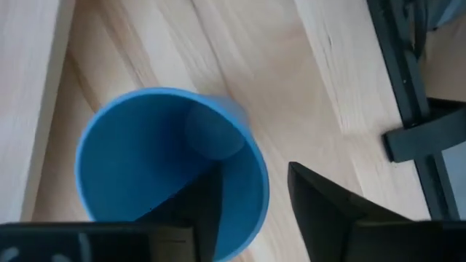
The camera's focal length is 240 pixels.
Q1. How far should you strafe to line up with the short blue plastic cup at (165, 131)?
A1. Left 5.9 cm

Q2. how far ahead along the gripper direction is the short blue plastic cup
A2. About 5.9 cm

